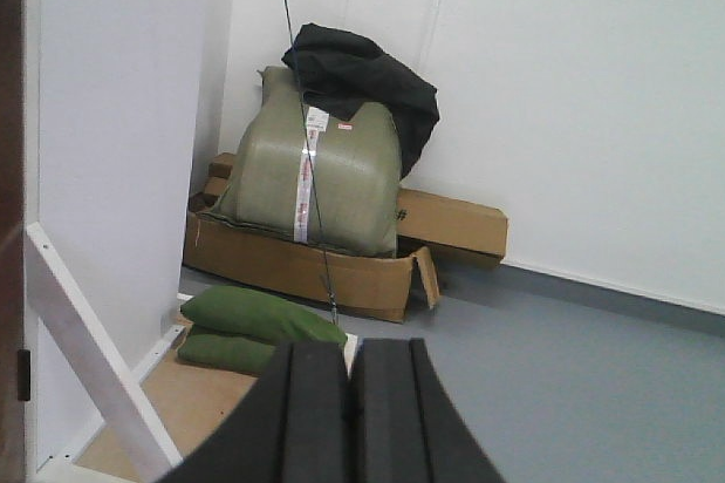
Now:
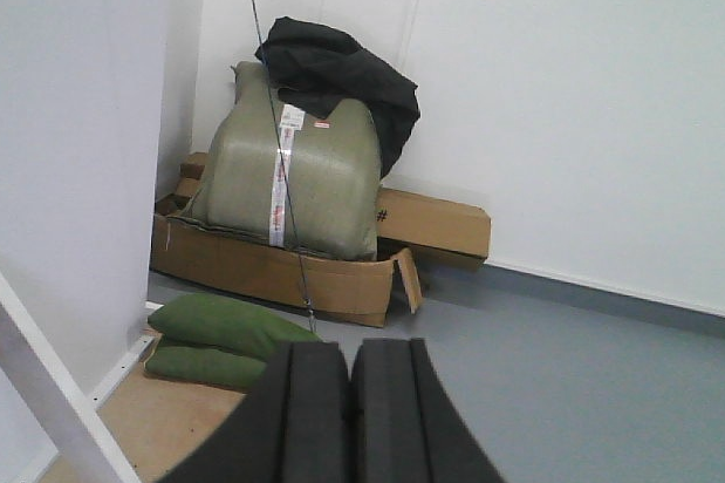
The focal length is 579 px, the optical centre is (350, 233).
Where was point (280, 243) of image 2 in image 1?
[304, 239]
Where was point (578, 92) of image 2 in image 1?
[594, 96]
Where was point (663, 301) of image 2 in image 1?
[678, 303]
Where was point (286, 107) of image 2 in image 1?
[311, 109]
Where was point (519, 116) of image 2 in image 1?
[536, 120]
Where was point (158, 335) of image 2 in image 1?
[189, 325]
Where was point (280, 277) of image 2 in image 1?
[303, 272]
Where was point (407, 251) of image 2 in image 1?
[425, 249]
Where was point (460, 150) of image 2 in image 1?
[479, 152]
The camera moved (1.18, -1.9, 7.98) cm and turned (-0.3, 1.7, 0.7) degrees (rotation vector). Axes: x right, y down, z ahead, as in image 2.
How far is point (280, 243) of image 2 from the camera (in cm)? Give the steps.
Same point in image 1: (304, 239)
Lens distortion: small
Corrected for the turn = (304, 239) rotated by (0.3, -1.7, -0.7) degrees = (287, 237)
Disparity in x = 287 - 280 = 7 px, too small to triangulate
Estimated depth ≈ 187.6 cm
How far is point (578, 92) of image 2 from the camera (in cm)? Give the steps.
Same point in image 1: (594, 96)
Lens distortion: small
Corrected for the turn = (594, 96) rotated by (0.3, -1.7, -0.7) degrees = (573, 92)
Disparity in x = 573 - 578 = -5 px, too small to triangulate
Estimated depth ≈ 219.9 cm
